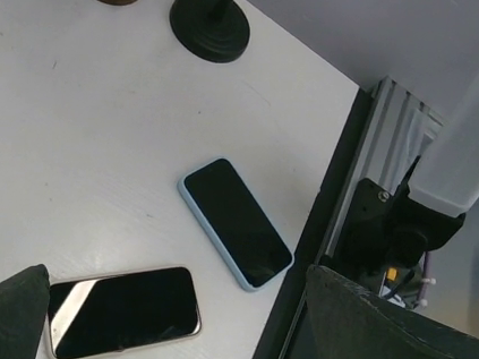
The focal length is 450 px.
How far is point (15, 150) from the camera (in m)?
0.44
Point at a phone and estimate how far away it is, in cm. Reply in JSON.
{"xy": [222, 205], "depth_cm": 49.4}
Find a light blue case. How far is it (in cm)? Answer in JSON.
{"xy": [203, 220], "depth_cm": 48.2}
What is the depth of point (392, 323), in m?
0.09
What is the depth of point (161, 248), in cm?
46.2
